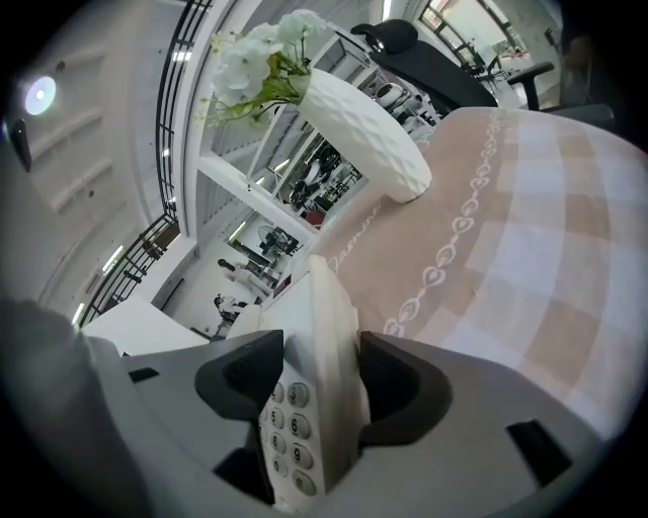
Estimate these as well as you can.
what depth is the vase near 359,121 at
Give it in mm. 118 mm
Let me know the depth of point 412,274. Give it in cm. 12.0 cm
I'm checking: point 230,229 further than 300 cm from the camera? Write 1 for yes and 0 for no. 1
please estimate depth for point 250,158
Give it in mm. 3074 mm
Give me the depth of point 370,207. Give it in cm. 26.4 cm
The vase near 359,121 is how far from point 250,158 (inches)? 161.2 in
